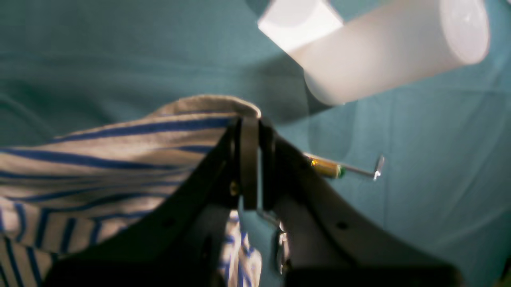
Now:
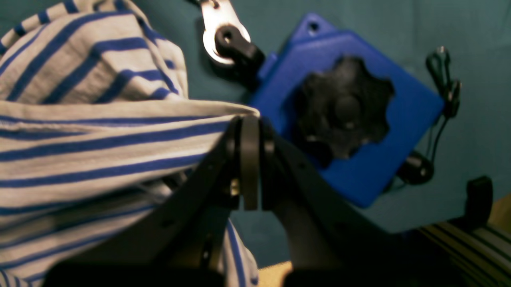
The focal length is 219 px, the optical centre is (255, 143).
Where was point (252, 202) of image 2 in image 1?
on the gripper
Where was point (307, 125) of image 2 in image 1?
out of view
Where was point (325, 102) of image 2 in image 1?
out of view
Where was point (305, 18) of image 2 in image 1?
hidden
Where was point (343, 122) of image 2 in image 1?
out of view
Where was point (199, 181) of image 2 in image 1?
on the gripper
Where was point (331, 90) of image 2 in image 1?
out of view
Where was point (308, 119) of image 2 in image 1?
out of view
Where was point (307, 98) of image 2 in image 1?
out of view
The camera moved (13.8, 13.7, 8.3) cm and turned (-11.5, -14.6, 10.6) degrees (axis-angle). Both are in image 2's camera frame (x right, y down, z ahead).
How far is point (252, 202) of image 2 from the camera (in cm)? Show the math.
Same point in image 1: it moves with the camera, so can't triangulate
Depth ≈ 10.0 cm
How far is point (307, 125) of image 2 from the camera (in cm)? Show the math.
Same point in image 1: out of view, so can't triangulate
Depth ≈ 13.4 cm
